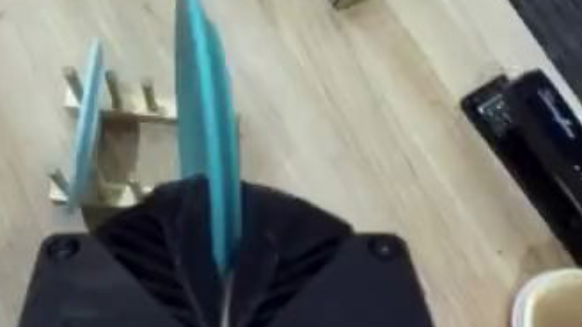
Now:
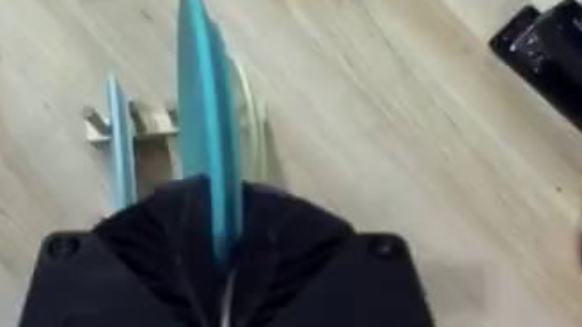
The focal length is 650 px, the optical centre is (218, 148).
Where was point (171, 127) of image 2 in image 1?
[145, 110]
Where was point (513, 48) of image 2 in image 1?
[481, 111]
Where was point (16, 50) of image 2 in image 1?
[20, 12]
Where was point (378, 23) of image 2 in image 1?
[361, 62]
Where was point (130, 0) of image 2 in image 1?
out of view
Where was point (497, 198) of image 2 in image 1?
[439, 246]
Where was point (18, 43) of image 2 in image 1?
[24, 7]
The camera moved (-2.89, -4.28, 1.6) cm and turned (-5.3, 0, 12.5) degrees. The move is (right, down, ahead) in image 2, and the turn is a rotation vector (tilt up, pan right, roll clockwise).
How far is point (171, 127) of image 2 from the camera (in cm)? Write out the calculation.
Match in image 1: (145, 110)
Lens distortion: small
Corrected for the turn = (145, 110) rotated by (5.3, 0, -12.5) degrees = (131, 67)
Parallax in y = 67 - 127 = -60 px
Pixels from centre = 67 - 148 = -81 px
Depth = (focal length · move down - pixels from centre · move ahead) / parallax = (650 · (-4.28) - (-81) · 1.6) / (-60) = (-2782 - (-129.6)) / (-60) = -2652.4 / (-60) = 44.2 cm
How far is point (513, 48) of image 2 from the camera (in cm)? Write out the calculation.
Match in image 1: (481, 111)
Lens distortion: small
Corrected for the turn = (481, 111) rotated by (5.3, 0, -12.5) degrees = (464, -6)
Parallax in y = -6 - 48 = -54 px
Pixels from centre = -6 - 148 = -154 px
Depth = (focal length · move down - pixels from centre · move ahead) / parallax = (650 · (-4.28) - (-154) · 1.6) / (-54) = (-2782 - (-246.4)) / (-54) = -2535.6 / (-54) = 47.0 cm
